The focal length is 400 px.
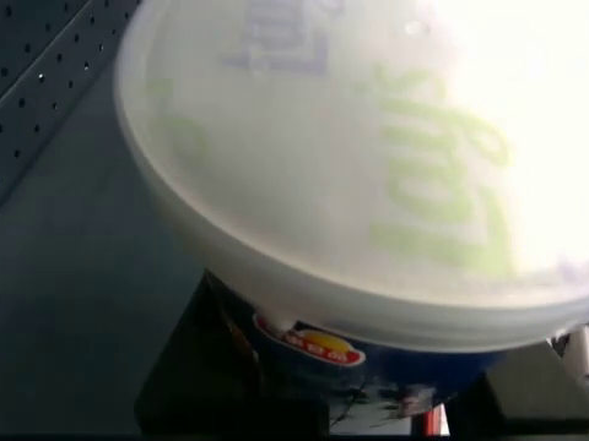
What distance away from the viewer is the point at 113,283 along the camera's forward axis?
0.831 feet

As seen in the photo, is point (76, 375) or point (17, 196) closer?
point (76, 375)

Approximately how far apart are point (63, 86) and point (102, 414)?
246 mm

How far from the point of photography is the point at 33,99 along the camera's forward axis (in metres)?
0.29

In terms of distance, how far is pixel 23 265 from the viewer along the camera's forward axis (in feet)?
0.84

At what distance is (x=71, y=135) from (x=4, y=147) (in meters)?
0.06

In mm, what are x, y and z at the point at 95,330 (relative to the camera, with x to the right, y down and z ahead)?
(-117, 65, 237)

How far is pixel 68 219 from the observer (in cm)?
27.6

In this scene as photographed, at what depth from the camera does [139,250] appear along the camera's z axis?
0.27 m

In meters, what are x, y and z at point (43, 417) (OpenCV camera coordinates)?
(-0.131, 0.103, 0.212)

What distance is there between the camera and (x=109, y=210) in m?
0.28

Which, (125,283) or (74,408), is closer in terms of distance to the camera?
(74,408)

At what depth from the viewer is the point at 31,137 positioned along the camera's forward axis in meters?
0.29

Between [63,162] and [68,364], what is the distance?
0.15 metres

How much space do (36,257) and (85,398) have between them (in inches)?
3.85

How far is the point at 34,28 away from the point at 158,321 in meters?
0.22

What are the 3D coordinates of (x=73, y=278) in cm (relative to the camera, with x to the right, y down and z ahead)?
(-13.8, 3.7, 25.3)

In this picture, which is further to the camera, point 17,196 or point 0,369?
point 17,196

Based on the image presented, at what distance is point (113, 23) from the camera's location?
0.37 metres

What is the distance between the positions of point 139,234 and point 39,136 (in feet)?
0.37

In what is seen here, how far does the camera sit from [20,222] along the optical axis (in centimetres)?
27.3
